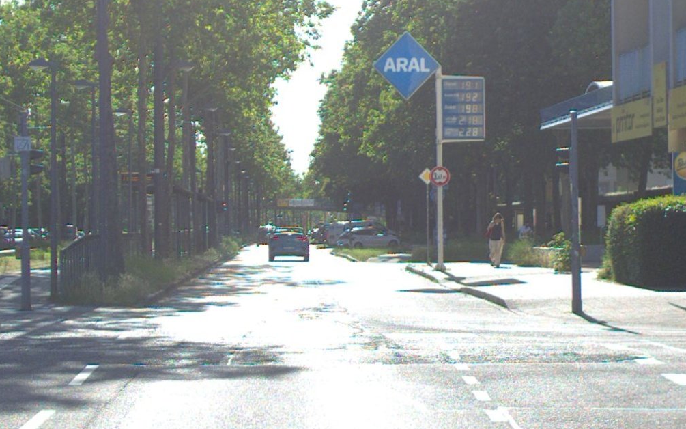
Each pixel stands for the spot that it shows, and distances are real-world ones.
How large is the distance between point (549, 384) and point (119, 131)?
957 inches

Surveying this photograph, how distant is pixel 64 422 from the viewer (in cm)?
1736

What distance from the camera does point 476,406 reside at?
18.9m

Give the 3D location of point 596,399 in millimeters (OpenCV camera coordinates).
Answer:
(2137, 1545, 19684)

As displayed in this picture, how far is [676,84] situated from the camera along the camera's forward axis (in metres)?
45.7

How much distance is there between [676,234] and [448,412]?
105 feet

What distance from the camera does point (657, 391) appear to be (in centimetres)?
2051

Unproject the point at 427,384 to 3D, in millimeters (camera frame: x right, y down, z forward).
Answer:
(779, 1548, 21459)

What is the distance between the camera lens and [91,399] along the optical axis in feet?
64.1

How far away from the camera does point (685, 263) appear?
1956 inches

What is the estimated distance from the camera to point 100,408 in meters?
18.7

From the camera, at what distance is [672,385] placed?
21.3 metres

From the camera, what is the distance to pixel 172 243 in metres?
61.2

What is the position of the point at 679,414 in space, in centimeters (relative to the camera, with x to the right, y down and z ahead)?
(261, 154, 1813)
